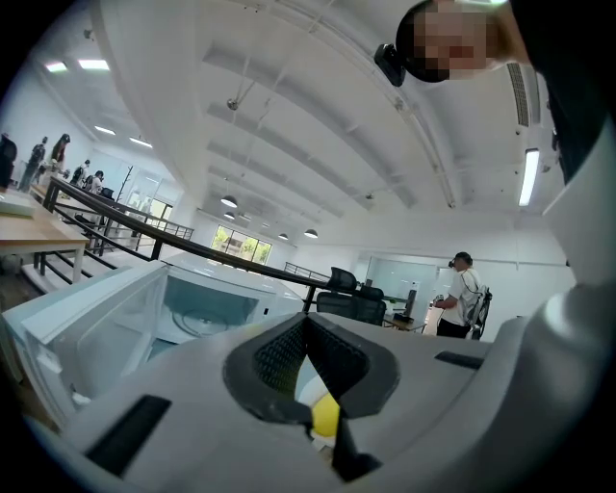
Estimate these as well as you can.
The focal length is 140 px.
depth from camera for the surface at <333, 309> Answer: 41.6in.
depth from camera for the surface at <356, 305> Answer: 48.0in.
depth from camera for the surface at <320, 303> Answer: 39.3in.
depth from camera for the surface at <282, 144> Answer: 119.4in.
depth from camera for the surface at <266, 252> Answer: 235.1in.
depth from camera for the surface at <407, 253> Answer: 132.7in.
